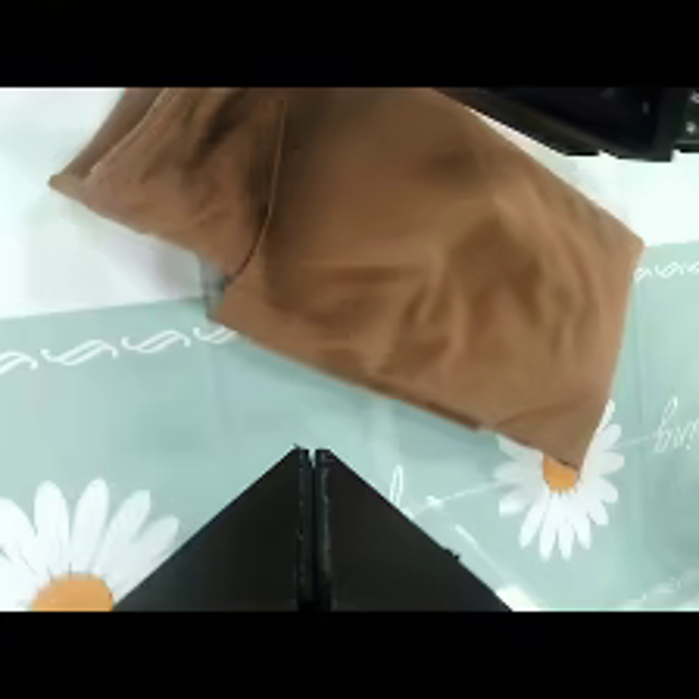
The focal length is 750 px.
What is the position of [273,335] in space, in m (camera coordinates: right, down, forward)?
(-0.026, -0.013, 0.369)

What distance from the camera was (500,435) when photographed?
45.4 cm

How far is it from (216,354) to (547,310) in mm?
191

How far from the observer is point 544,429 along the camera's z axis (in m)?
0.442

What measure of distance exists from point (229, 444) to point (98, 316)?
87 mm

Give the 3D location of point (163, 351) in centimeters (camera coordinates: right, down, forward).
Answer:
(-7.5, -0.5, 34.9)

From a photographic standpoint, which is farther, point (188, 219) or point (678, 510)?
point (678, 510)

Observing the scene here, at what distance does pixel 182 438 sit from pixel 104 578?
0.233 ft

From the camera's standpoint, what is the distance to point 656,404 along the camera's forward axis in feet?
1.736

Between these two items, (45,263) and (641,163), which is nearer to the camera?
(45,263)

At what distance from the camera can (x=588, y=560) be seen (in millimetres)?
495

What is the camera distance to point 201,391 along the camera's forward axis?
358mm

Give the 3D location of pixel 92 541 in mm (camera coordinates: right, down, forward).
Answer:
(-104, 80, 332)

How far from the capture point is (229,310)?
360 millimetres

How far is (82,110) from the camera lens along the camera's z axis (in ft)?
1.074

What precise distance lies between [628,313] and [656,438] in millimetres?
93

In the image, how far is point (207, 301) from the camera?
35.9 centimetres

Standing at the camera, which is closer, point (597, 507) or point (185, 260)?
point (185, 260)

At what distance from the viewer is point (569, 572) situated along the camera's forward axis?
48.6 cm

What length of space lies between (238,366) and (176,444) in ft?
0.159
